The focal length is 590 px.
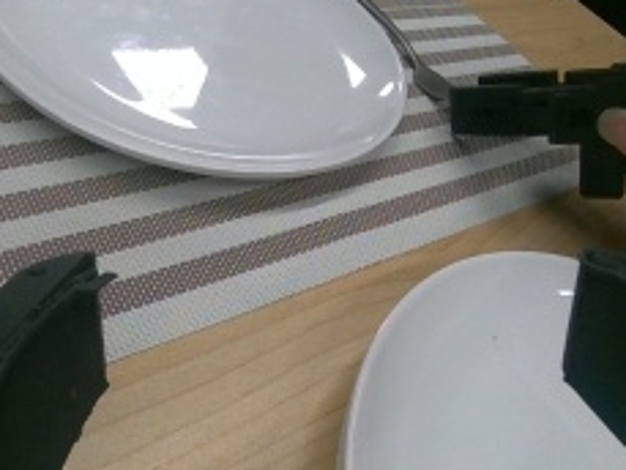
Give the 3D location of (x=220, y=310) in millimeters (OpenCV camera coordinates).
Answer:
(-31, 25, 193)

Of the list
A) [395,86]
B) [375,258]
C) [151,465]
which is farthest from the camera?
[395,86]

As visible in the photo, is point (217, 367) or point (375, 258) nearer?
point (217, 367)

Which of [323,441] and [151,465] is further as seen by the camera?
[323,441]

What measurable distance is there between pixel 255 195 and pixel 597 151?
0.15m

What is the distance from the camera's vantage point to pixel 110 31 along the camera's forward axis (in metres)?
0.26

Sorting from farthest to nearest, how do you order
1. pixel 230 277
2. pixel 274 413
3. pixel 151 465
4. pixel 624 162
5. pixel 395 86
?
pixel 395 86 → pixel 624 162 → pixel 230 277 → pixel 274 413 → pixel 151 465

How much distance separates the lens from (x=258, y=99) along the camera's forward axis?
0.877ft

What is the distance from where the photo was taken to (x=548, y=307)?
22.6 centimetres

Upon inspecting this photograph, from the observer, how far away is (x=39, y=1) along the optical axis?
25.3cm

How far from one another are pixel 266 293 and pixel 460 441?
77mm

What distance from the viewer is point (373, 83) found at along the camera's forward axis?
294 millimetres

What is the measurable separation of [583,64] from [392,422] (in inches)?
14.39

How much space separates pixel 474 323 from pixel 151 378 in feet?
0.36

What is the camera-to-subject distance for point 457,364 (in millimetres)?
197

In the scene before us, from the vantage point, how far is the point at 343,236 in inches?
9.26

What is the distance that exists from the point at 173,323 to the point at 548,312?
13.8 cm

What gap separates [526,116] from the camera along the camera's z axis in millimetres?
276

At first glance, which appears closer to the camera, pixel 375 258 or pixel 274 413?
pixel 274 413

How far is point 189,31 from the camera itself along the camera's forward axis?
0.929ft

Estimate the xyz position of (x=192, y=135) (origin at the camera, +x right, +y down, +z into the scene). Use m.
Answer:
(-0.048, -0.040, 0.235)

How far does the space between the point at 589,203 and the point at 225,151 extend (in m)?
0.20

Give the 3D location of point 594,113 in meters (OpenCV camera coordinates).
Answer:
(0.113, -0.049, 0.248)
